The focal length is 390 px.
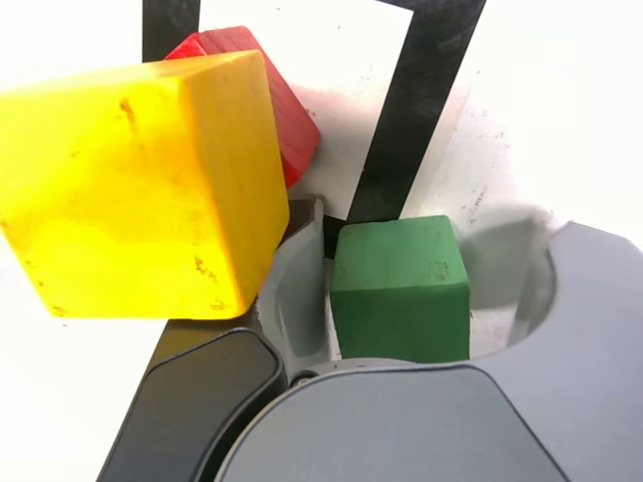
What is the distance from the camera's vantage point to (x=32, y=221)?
0.063 m

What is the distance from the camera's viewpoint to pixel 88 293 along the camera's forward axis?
70mm

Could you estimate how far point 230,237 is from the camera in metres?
0.064

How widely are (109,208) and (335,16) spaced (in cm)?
8.9

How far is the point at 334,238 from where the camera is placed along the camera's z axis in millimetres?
151

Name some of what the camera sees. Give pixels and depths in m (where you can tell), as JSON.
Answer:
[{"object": "yellow cube", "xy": [141, 186], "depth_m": 0.057}, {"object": "red cube", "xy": [277, 100]}, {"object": "green cube", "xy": [401, 288], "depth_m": 0.110}]

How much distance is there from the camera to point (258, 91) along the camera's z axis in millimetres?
79

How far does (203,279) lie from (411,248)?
3.02 inches

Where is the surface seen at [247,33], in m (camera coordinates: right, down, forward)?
(-0.021, -0.061, 0.114)

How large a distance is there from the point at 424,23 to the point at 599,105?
58 mm

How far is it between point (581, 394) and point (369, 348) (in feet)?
0.232

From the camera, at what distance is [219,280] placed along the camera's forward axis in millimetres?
66

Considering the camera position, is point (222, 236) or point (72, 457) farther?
point (72, 457)

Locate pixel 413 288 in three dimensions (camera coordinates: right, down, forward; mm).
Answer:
(26, 13, 110)

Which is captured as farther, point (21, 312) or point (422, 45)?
point (21, 312)

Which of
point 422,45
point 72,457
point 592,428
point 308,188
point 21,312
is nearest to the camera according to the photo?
point 592,428

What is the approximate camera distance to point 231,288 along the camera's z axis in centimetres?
6.7

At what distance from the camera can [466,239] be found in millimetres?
144
